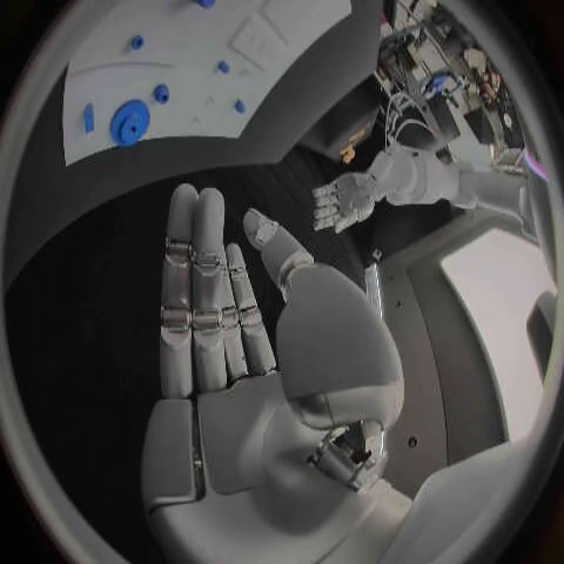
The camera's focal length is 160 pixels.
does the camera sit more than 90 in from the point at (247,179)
no
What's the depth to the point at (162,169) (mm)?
254 mm
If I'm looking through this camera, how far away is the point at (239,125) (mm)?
312 mm
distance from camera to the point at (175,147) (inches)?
9.3 in
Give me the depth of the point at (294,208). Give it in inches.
51.0 in
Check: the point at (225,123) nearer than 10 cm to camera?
no
